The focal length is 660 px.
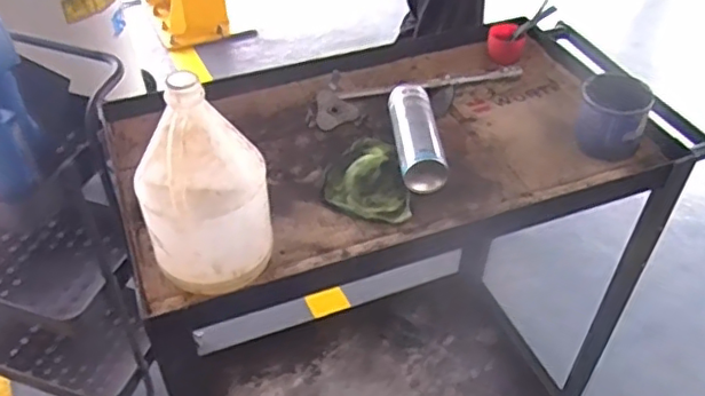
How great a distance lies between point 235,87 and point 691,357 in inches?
51.33

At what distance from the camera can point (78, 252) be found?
1391 millimetres

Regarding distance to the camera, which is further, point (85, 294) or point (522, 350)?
point (522, 350)

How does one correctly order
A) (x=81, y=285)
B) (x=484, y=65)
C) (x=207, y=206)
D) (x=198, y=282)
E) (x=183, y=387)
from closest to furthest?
(x=207, y=206)
(x=198, y=282)
(x=484, y=65)
(x=81, y=285)
(x=183, y=387)

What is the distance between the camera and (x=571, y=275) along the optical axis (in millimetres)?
1812

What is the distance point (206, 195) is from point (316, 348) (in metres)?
0.989

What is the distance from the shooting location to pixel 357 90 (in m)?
1.111

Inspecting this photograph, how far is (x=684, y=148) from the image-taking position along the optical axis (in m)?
0.976

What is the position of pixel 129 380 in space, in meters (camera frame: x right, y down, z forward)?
(-0.475, 0.389, 1.405)

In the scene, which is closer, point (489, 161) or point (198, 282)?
point (198, 282)

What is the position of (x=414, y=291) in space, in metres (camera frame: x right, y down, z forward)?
(0.160, 0.239, 1.688)

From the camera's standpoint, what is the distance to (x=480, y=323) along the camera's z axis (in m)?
1.636

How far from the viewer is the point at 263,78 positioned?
3.738 ft

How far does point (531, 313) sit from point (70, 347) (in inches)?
47.26

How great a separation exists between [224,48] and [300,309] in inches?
54.92

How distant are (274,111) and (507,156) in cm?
38.9

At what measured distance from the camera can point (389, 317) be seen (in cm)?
165.7

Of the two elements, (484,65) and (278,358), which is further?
(278,358)

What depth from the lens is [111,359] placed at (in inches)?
58.97

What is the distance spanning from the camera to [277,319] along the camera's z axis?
1.665 metres

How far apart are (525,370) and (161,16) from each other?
1976mm

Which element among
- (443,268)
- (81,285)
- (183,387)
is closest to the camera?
(81,285)

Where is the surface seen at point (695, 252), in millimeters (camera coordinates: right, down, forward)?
(952, 151, 1829)
